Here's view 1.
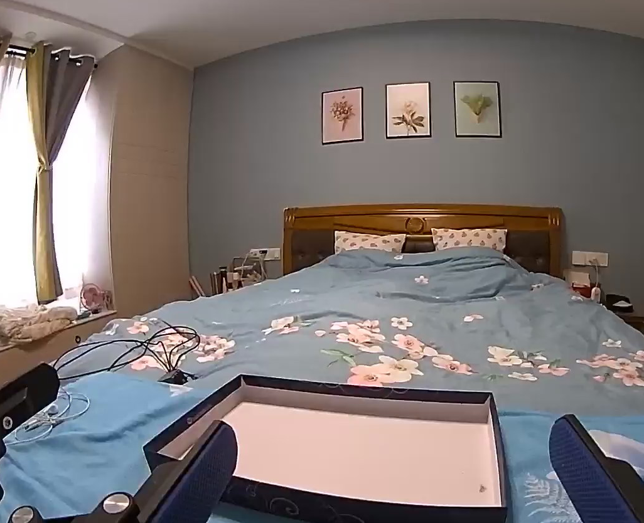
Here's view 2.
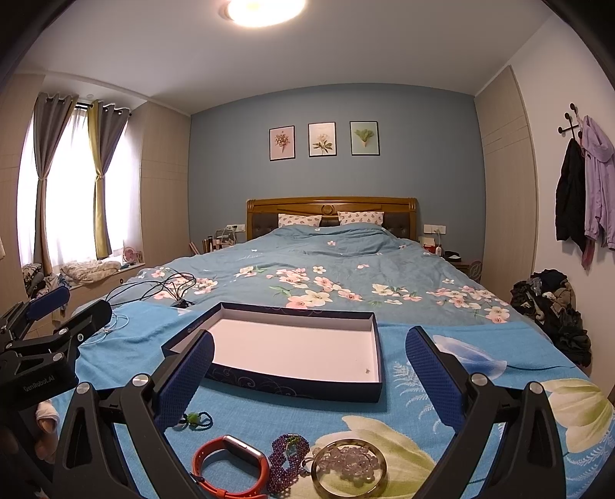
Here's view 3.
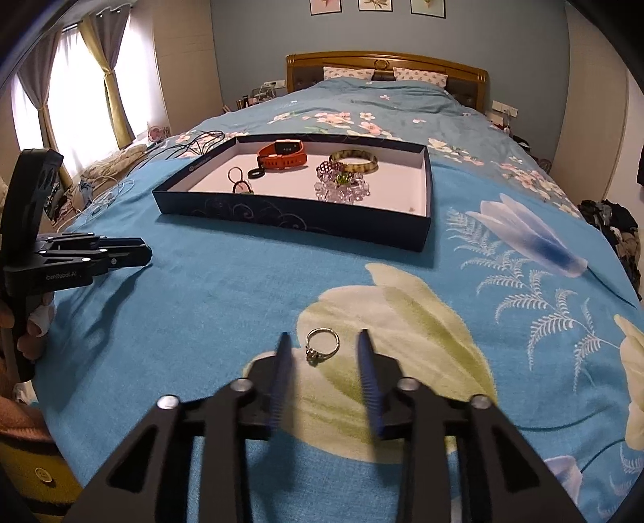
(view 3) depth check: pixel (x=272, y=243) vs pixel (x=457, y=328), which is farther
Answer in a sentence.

In terms of distance to the camera, between pixel (x=272, y=243) and pixel (x=457, y=328) the larger belongs to pixel (x=272, y=243).

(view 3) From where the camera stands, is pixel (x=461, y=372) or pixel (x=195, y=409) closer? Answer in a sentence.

Of pixel (x=461, y=372) and pixel (x=195, y=409), nearest the camera position is pixel (x=195, y=409).

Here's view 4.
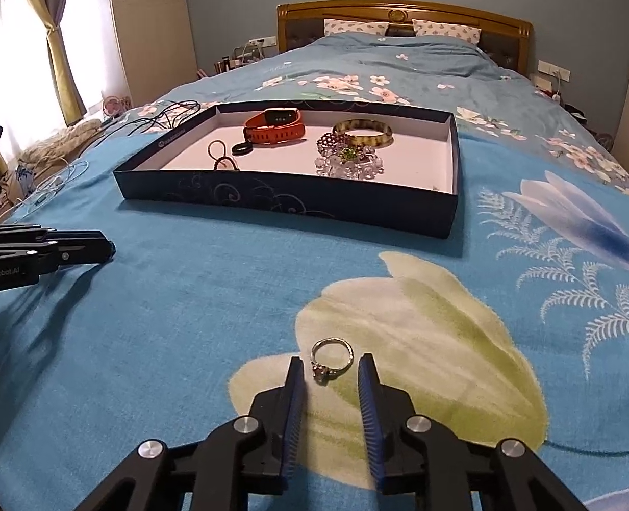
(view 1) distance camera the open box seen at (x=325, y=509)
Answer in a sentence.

The open box seen at (x=325, y=509) appears at a camera distance of 0.2 m.

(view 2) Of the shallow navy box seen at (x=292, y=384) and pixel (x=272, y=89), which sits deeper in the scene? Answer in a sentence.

Of the shallow navy box seen at (x=292, y=384) and pixel (x=272, y=89), the more remote from the camera is pixel (x=272, y=89).

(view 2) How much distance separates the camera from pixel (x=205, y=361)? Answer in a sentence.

By my estimate, pixel (x=205, y=361) is 0.1 m from the camera.

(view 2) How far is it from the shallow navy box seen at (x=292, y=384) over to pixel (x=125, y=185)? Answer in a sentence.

Measured in 3D, the distance from the shallow navy box seen at (x=292, y=384) to pixel (x=125, y=185) is 2.9 m.

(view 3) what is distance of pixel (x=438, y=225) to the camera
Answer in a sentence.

The depth at pixel (x=438, y=225) is 0.2 m.

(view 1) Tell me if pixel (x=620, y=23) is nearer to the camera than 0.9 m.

no

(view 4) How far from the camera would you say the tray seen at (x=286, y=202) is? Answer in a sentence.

The tray seen at (x=286, y=202) has a depth from the camera of 0.2 m.

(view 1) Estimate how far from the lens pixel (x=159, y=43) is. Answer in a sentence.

Pixel (x=159, y=43) lies at roughly 2.4 m from the camera.

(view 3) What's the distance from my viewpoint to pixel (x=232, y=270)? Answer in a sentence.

Pixel (x=232, y=270) sits 0.2 m from the camera.

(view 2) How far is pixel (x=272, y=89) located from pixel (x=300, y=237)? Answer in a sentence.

The real-world distance between pixel (x=272, y=89) and pixel (x=300, y=237) is approximately 1.9 m.

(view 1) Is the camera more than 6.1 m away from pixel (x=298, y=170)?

no

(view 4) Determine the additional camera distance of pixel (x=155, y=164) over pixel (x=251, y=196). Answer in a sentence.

The front-to-back separation from pixel (x=251, y=196) back to pixel (x=155, y=164) is 0.1 m.

